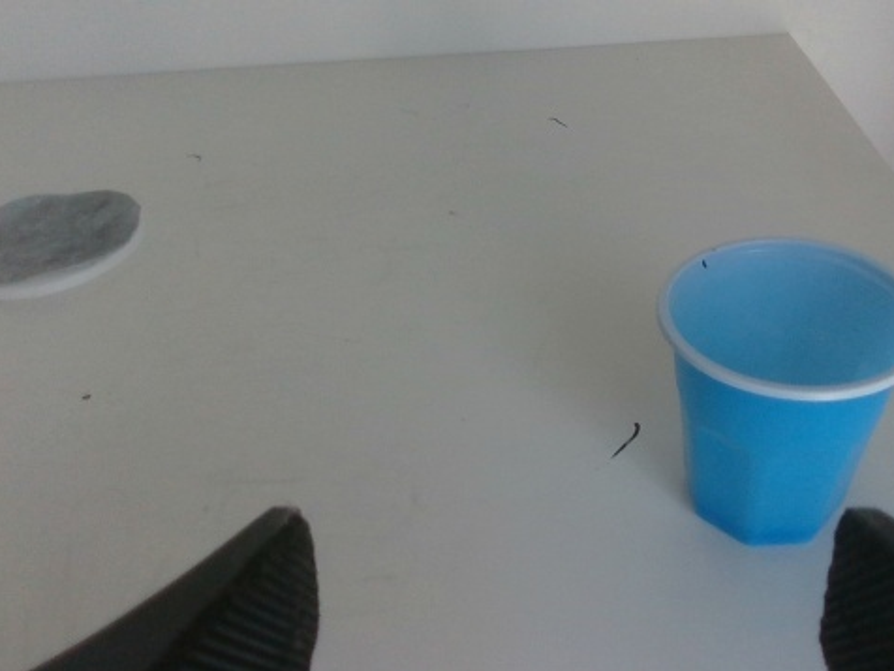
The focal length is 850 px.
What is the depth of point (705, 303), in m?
0.259
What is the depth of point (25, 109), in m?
0.563
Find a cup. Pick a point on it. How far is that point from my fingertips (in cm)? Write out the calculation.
Where the fingertips would meet: at (569, 571), depth ≈ 11.9 cm
Cup: at (795, 326), depth ≈ 26.4 cm
Forward = object depth − fingertip depth = 26.4 − 11.9 = 14.5 cm
Right of the fingertips ≈ 7.9 cm
Down from the fingertips ≈ -3.7 cm
Total distance = √(forward² + right² + down²) = √(14.5² + 7.9² + (-3.7)²) = 16.9 cm
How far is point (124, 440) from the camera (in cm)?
31.5
